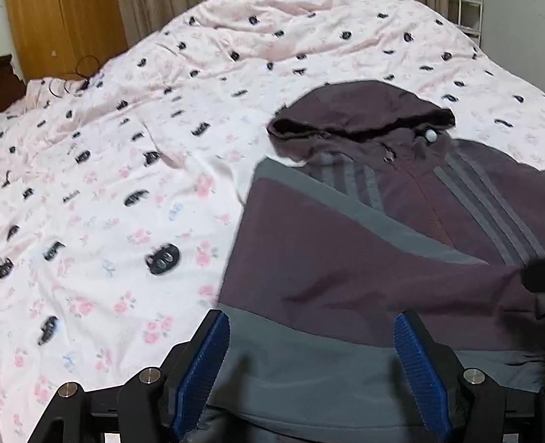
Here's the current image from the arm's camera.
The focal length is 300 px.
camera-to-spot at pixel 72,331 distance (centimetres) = 19.7
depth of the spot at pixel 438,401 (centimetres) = 6.0
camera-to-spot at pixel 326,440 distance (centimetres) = 11.0
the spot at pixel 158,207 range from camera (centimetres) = 30.4
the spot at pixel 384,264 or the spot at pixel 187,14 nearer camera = spot at pixel 384,264
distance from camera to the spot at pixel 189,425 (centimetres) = 6.6
